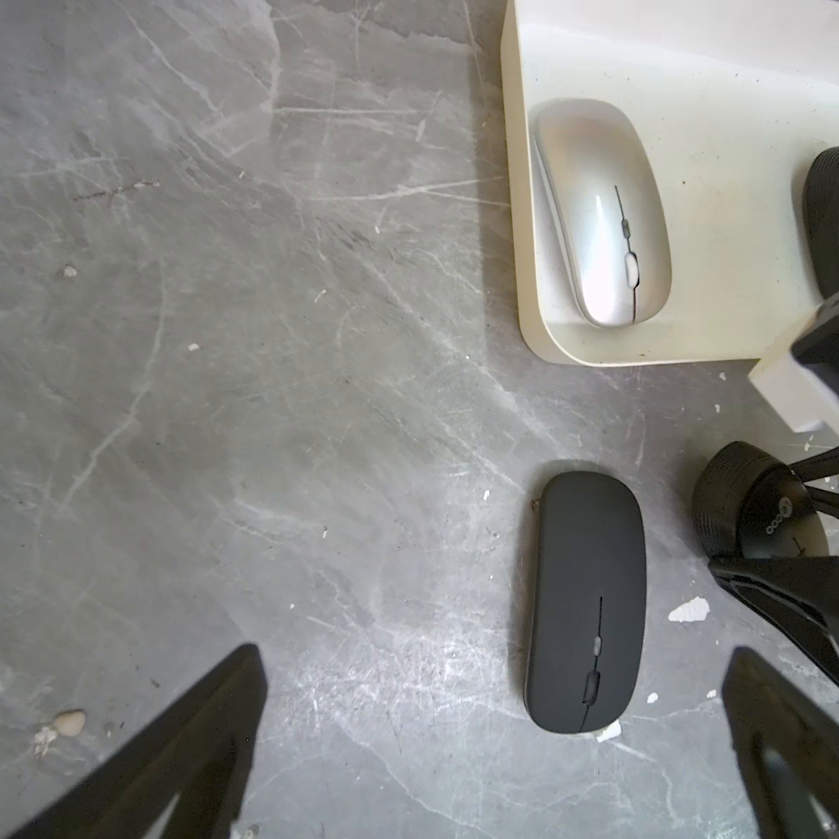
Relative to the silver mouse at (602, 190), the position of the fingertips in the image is lower.
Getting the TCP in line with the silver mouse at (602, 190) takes 5.7 centimeters to the right and 7.5 centimeters up.
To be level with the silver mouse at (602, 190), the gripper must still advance 18.3 centimeters.
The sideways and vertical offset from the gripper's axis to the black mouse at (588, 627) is 4.6 centimeters to the right and 8.5 centimeters down.
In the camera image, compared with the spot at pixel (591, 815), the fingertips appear higher.
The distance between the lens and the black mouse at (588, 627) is 20.6 centimeters.
